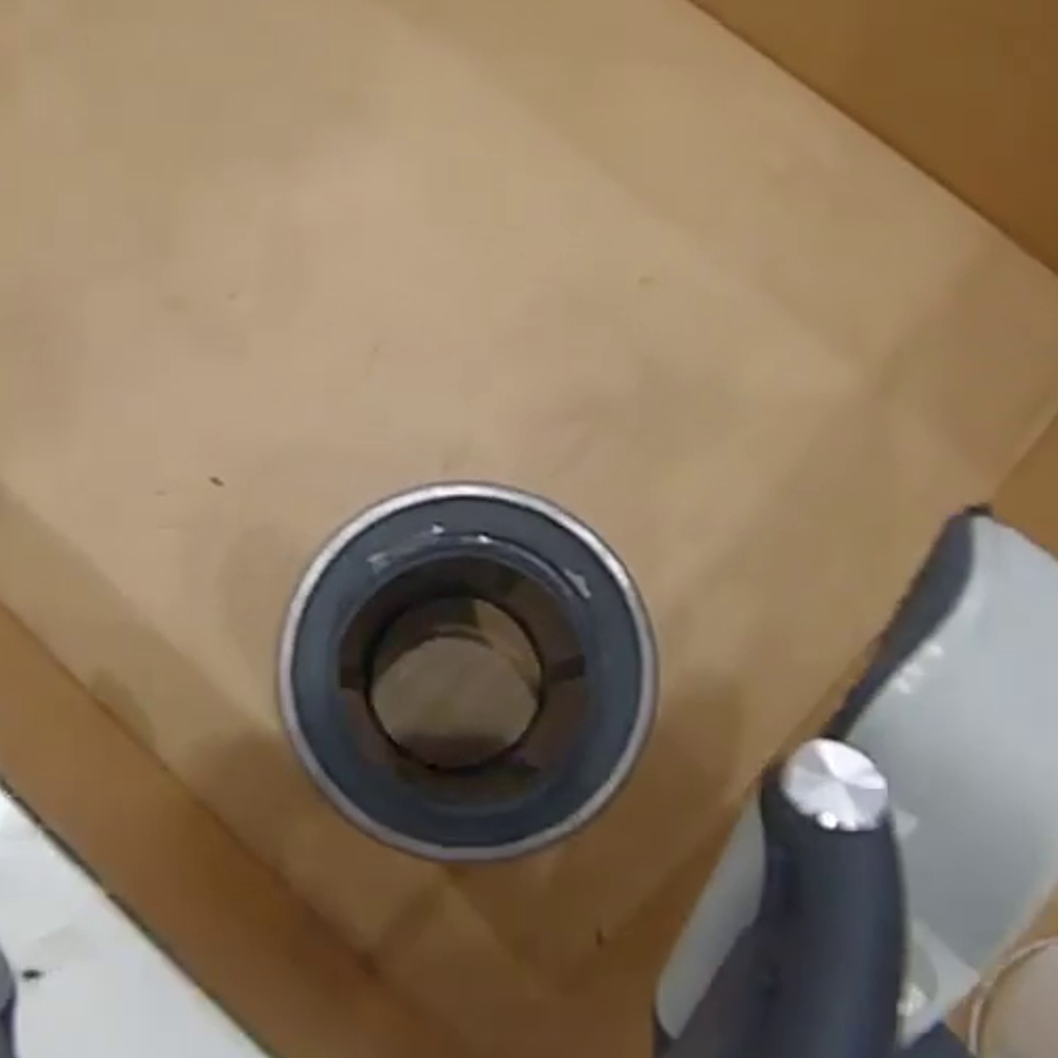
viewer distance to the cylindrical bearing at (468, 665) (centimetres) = 20.1
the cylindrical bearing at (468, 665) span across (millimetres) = 51
